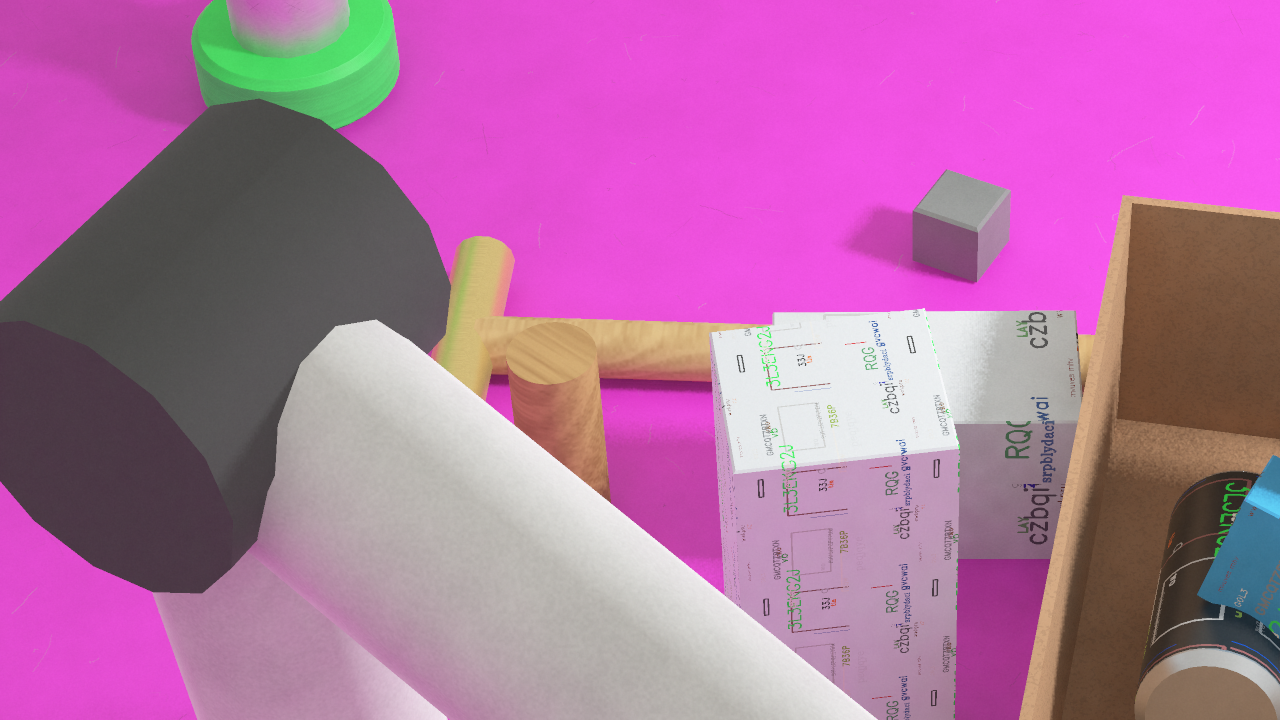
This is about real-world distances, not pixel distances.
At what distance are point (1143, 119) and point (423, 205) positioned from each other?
333 millimetres

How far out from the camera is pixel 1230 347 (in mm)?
1200

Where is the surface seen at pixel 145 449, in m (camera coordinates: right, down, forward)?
(-0.078, 0.014, 0.474)

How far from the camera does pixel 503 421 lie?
1.621 ft

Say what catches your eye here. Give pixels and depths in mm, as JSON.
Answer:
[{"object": "box", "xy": [844, 502], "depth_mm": 976}, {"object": "block", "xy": [961, 225], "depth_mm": 1293}]

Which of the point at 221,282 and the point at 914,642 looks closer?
the point at 221,282

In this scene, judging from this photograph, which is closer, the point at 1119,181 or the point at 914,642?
the point at 914,642

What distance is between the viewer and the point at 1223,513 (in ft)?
3.62

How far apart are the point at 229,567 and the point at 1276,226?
741 mm

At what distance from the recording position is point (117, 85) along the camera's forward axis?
1450 mm

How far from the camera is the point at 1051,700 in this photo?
3.477ft

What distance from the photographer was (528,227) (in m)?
1.36

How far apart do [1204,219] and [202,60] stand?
0.50 meters

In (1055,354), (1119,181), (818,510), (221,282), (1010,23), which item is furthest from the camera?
(1010,23)

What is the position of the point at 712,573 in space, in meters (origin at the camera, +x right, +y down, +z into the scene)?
(0.029, 0.085, 1.196)

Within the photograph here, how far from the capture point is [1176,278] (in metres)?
1.18

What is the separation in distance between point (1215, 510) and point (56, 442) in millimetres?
691

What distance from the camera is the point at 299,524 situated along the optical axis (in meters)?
0.48
